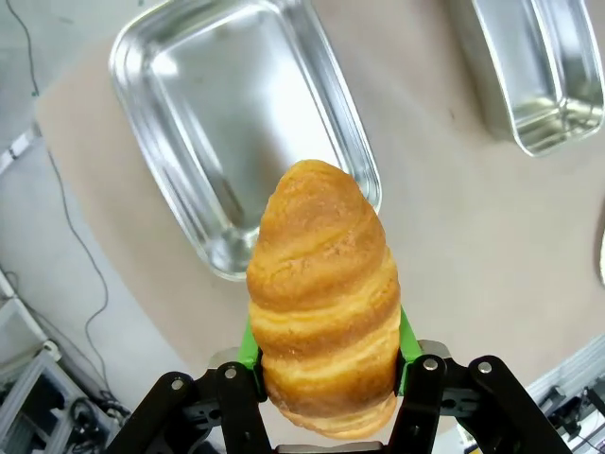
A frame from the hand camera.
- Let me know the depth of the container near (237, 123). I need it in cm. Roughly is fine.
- Maybe 24cm.
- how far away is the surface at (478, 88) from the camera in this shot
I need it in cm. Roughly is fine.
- 24cm or so.
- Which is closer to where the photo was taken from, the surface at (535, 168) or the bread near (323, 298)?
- The bread near (323, 298) sits closer.
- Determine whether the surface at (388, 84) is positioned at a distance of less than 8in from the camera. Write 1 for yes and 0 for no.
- 0
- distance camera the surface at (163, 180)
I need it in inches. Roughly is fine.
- Roughly 8in.
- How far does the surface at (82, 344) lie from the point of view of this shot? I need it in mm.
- Looks like 1341mm.
